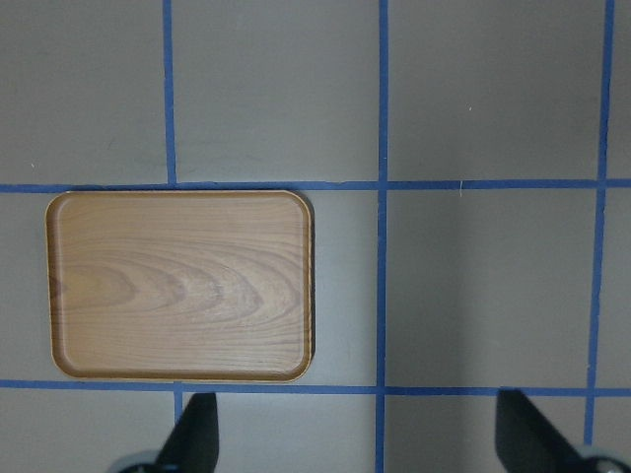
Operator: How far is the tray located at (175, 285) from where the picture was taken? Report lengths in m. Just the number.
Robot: 0.535
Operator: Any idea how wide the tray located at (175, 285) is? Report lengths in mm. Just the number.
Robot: 312
